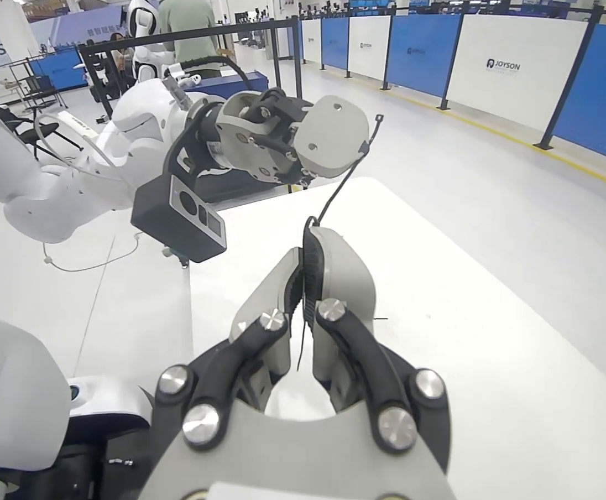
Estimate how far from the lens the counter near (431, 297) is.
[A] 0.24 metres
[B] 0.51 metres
B
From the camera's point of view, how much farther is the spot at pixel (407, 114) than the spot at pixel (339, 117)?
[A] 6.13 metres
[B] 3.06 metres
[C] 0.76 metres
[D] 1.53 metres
B
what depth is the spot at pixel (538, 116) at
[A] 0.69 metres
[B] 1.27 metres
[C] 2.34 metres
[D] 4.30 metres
C
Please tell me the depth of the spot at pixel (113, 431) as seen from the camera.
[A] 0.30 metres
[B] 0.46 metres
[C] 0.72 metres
C
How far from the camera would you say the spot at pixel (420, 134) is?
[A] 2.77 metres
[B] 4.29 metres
A
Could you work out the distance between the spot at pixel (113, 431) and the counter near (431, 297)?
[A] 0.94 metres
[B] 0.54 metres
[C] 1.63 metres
A
